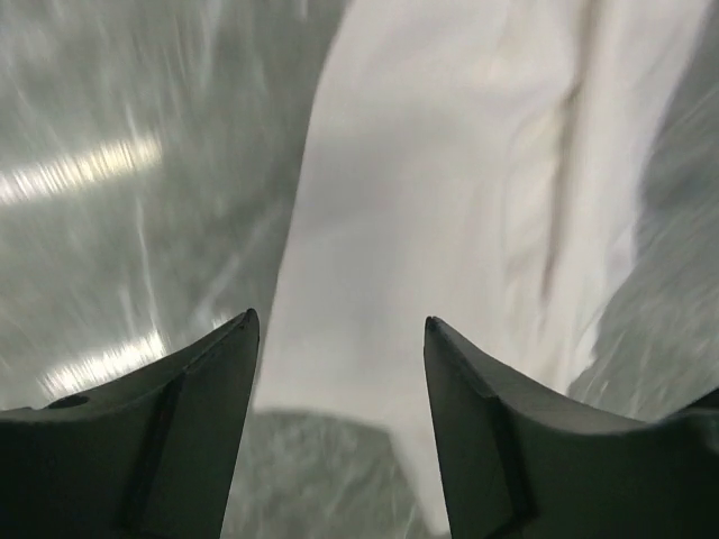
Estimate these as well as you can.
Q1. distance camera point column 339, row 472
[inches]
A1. Roughly 12.4 inches from the viewpoint.

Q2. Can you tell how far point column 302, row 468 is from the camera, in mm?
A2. Roughly 303 millimetres.

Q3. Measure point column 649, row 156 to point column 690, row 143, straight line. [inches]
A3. roughly 1.9 inches

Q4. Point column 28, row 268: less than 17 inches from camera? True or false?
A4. True.

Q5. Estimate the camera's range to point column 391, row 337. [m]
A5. Somewhere near 0.305 metres.

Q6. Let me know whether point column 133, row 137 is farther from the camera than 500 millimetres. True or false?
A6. False.

